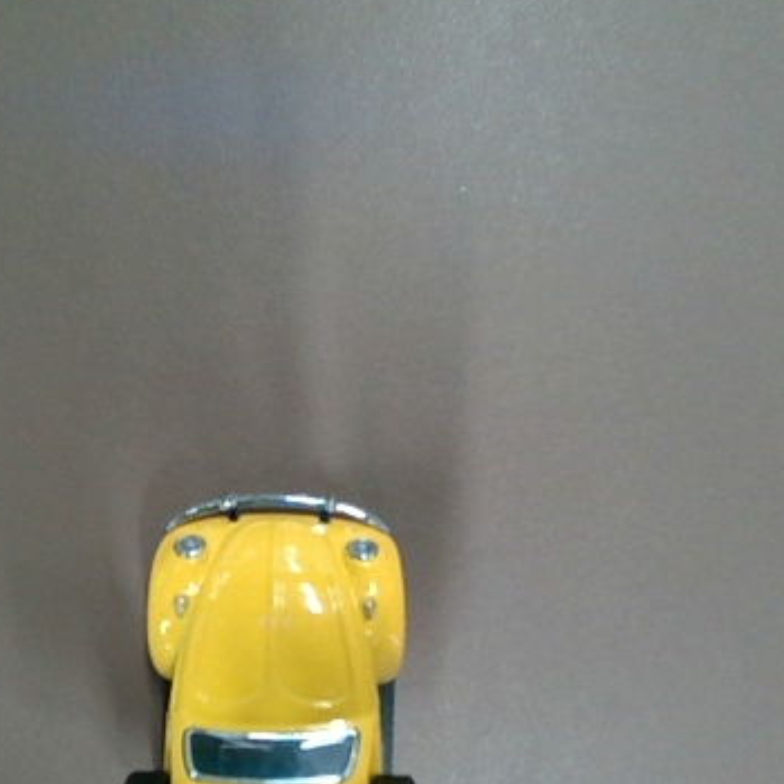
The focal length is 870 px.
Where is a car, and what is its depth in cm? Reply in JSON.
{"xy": [269, 753], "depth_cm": 14.0}
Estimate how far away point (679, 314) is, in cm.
16.5
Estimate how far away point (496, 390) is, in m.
0.166
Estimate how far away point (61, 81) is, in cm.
15.5
